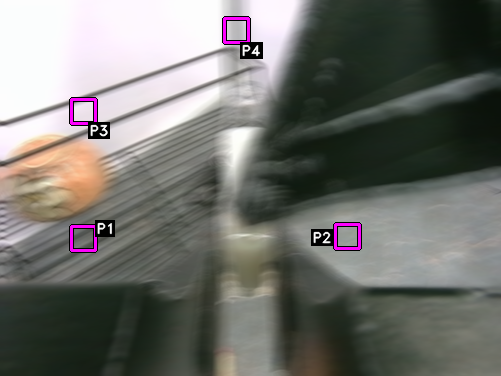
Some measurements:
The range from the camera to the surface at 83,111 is 55.6 centimetres.
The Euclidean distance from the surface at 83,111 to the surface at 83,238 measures 23.0 centimetres.
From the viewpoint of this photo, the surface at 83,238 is 53.6 centimetres away.
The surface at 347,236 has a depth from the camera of 55.0 centimetres.
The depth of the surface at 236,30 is 78.9 centimetres.
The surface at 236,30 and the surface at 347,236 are 59.0 centimetres apart.
